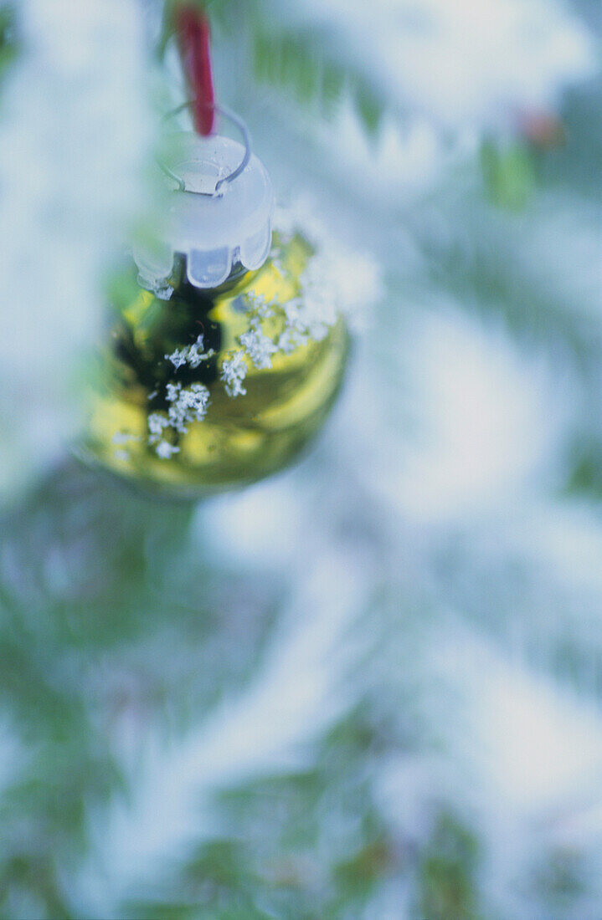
What would a ruler say the christmas bauble is, lengthwise? Roughly is fine.
=> 3 inches
From the image, estimate how long the ornament cap located at (x=209, y=214) really is. Roughly is fine.
=> 1 inch
3 inches of clearance, enough for the christmas bauble?
=> yes
narrower than 1.1 inches, the ornament hanging loop?
=> yes
